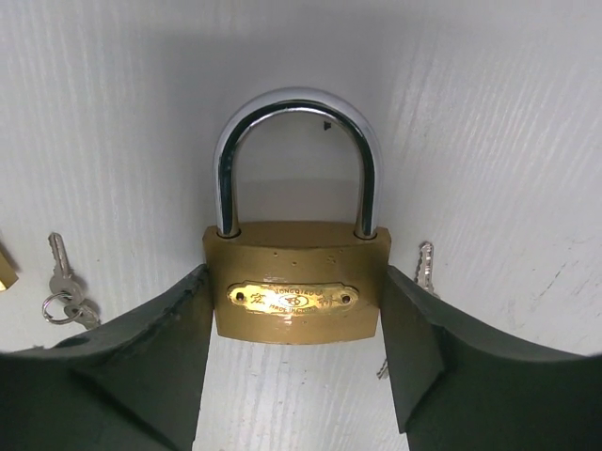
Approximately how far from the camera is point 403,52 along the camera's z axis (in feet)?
0.351

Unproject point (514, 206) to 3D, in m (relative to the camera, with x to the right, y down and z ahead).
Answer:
(0.080, -0.008, 0.136)

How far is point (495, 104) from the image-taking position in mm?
116

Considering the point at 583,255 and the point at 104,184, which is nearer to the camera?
the point at 104,184

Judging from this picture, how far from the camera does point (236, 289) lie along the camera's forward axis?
13.4cm

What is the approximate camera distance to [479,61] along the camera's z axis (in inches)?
4.27

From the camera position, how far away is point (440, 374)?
0.080 meters

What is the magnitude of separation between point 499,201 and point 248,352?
0.425 ft

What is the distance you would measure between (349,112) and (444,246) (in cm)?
6.9

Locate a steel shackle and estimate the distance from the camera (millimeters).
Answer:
(371, 178), 120 millimeters

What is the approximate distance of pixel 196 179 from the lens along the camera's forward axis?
0.419ft

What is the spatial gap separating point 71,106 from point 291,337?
0.110 meters

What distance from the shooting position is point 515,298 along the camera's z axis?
162 millimetres

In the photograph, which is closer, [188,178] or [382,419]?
[188,178]

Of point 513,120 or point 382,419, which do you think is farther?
point 382,419

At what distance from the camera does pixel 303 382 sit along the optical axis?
19.2 cm

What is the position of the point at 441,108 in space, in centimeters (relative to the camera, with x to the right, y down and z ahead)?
(4.4, -3.8, 11.6)

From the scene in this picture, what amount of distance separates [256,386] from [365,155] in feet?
0.459
